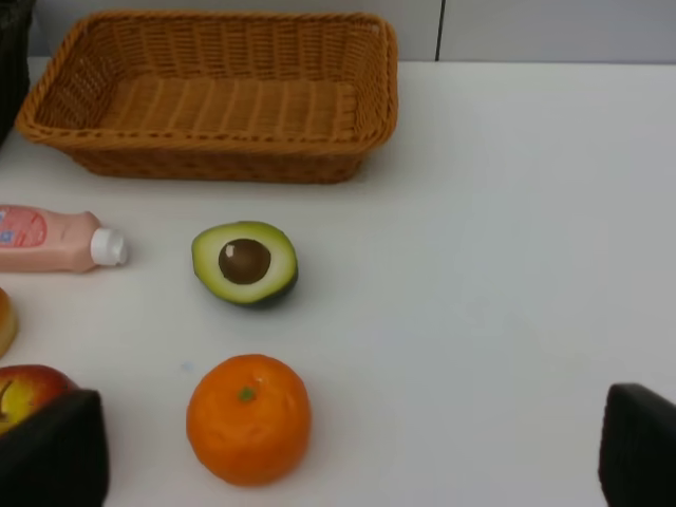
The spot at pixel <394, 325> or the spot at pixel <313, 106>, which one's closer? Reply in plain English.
The spot at pixel <394, 325>, it seems.
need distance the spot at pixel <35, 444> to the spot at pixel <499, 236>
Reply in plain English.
Somewhere around 17 inches.
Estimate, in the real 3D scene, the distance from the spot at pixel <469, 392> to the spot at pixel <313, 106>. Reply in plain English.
My estimate is 12 inches.
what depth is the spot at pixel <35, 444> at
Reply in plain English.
About 4 inches from the camera.
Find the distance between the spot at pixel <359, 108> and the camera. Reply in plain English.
Its depth is about 23 inches.
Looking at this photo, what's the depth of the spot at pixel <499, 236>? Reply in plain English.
Estimated at 20 inches.
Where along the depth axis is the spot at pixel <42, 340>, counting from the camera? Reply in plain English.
Depth: 18 inches.
